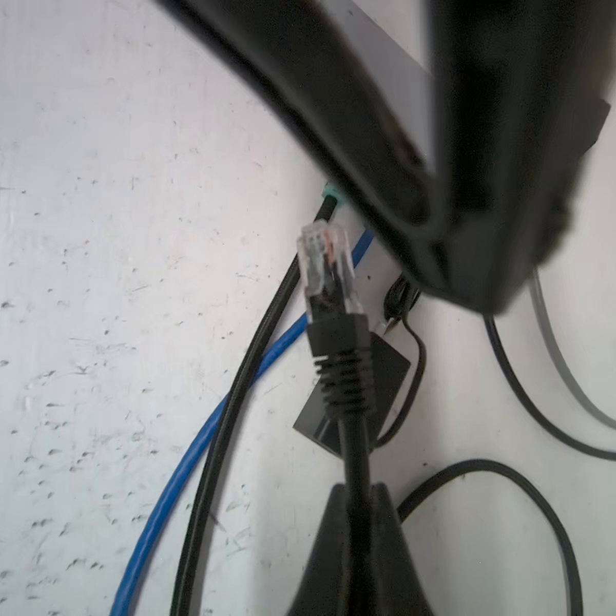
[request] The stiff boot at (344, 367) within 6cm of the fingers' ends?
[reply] Yep
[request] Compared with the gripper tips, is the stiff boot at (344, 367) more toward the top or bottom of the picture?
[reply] Top
